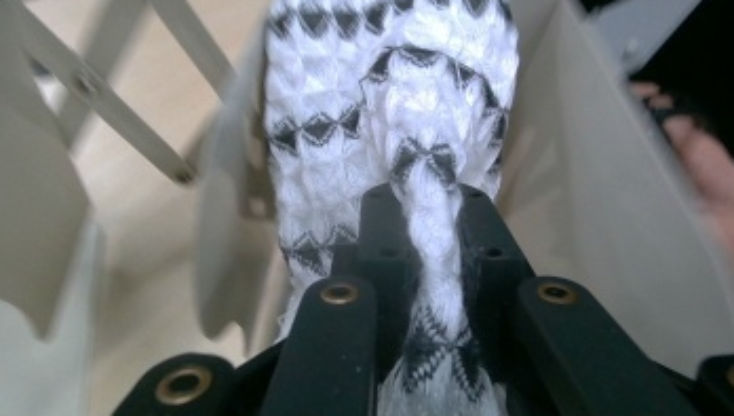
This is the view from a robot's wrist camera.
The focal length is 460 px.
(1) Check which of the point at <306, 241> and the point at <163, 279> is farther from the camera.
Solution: the point at <163, 279>
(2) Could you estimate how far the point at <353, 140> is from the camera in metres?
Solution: around 0.122 m
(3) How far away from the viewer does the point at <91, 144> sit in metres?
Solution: around 0.294 m
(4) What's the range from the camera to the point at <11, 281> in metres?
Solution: around 0.165 m
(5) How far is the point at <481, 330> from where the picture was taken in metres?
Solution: around 0.079 m
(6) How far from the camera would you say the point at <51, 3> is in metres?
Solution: around 0.385 m
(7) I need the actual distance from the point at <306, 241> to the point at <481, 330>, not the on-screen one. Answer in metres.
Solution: around 0.059 m
